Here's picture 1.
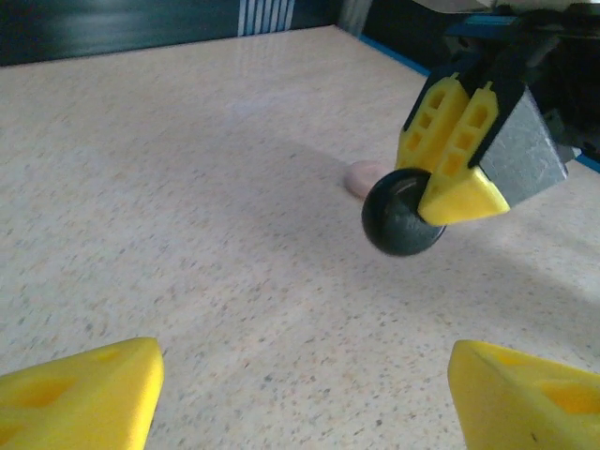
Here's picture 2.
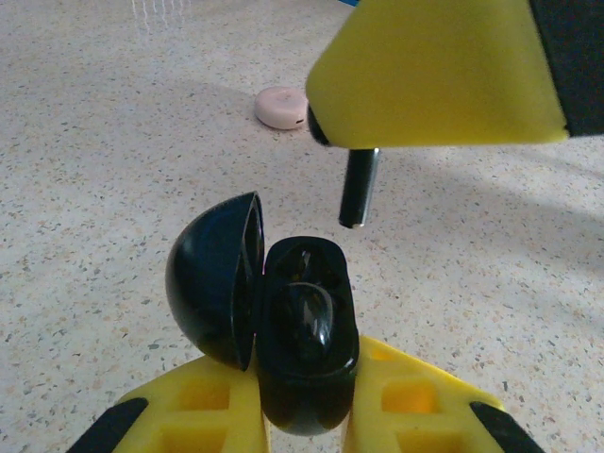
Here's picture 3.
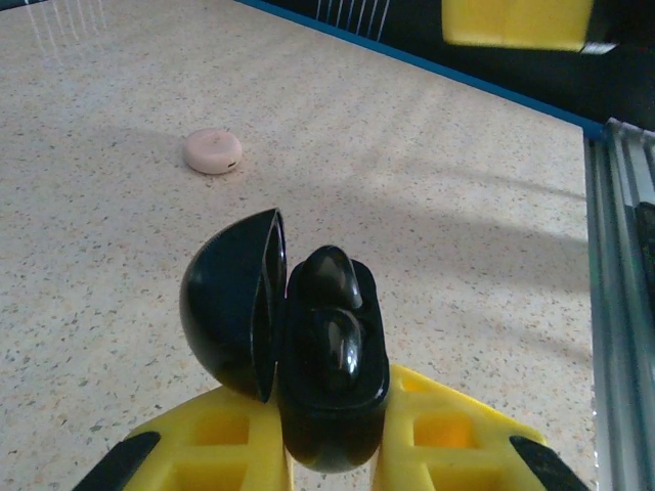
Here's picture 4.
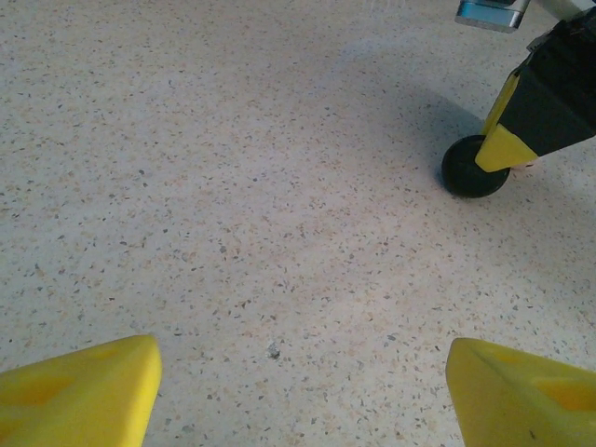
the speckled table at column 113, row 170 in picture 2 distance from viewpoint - 0.26 metres
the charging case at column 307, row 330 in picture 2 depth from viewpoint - 0.06 metres
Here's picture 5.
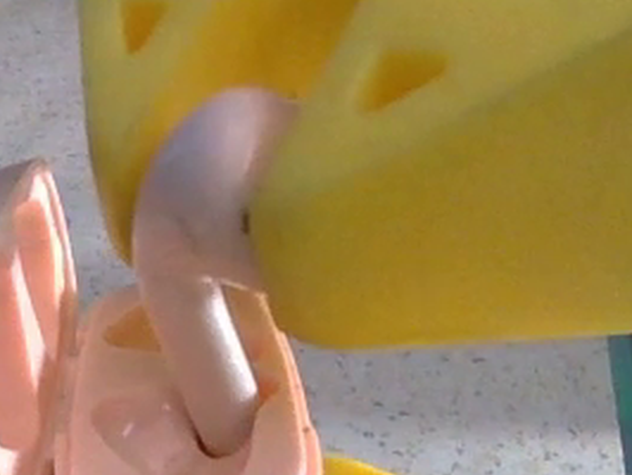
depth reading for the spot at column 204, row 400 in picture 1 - 0.21 metres
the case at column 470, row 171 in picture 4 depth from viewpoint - 0.28 metres
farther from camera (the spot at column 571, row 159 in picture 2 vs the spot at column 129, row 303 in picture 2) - the spot at column 571, row 159 in picture 2
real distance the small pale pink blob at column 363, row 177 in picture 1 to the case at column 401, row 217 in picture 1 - 0.19 metres
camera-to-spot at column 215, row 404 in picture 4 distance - 0.18 metres
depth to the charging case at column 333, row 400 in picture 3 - 0.06 metres
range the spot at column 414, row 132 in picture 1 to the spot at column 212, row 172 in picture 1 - 0.22 metres
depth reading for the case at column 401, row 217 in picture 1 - 0.18 metres
